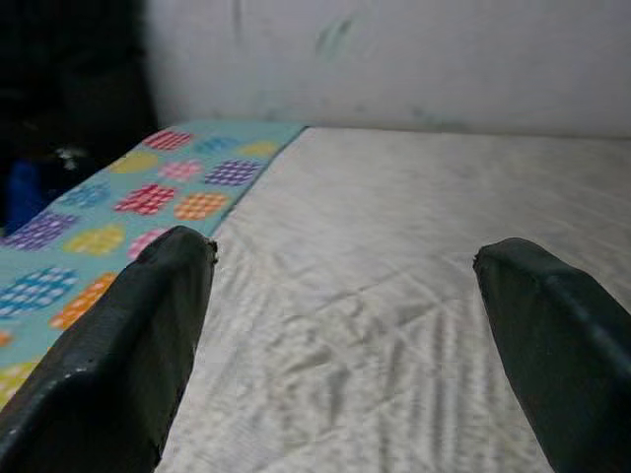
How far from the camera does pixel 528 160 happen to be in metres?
1.06

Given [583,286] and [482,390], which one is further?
[482,390]

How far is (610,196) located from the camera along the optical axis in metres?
0.89

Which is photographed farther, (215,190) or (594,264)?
(215,190)

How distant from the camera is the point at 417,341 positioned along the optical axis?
583mm

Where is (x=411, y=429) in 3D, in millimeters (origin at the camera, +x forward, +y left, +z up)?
(474, -112, -229)

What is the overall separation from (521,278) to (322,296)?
60.2 centimetres

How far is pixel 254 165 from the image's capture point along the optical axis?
44.11 inches

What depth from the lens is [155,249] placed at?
81 mm

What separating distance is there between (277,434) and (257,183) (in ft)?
2.23

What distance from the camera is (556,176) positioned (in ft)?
3.19

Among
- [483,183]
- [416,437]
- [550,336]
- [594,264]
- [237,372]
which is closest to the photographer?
[550,336]

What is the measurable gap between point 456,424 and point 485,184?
2.103ft

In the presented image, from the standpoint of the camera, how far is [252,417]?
0.50 m

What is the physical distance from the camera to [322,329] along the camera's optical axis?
0.61 metres

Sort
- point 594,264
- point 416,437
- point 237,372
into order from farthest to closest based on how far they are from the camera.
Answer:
point 594,264 > point 237,372 > point 416,437

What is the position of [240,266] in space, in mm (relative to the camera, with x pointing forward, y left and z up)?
(757, 145, -60)

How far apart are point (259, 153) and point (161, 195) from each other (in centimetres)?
32.3

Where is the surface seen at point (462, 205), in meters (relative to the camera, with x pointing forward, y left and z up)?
(0.891, -0.325, 0.066)

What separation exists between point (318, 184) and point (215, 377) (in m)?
0.58

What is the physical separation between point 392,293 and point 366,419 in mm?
231

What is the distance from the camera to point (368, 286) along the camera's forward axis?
2.253ft

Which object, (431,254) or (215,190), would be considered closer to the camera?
(431,254)
